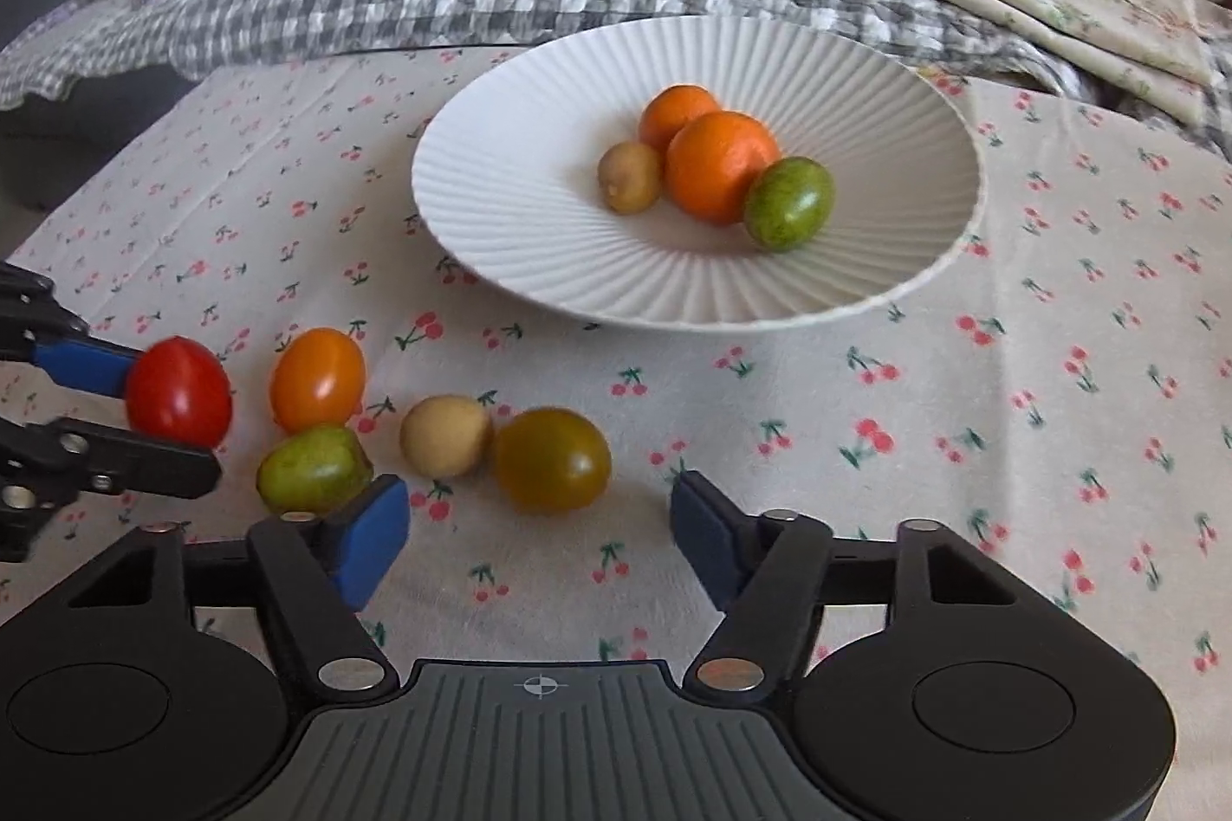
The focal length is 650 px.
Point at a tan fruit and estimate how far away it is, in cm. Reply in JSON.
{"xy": [445, 436], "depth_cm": 17.6}
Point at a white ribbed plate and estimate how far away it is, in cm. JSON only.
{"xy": [525, 216], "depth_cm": 23.0}
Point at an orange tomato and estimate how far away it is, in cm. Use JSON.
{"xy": [318, 379], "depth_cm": 19.3}
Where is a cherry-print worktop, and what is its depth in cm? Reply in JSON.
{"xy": [1017, 424], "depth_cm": 15.8}
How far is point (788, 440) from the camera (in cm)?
17.4
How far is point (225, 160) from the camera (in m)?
0.373
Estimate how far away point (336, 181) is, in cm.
32.0
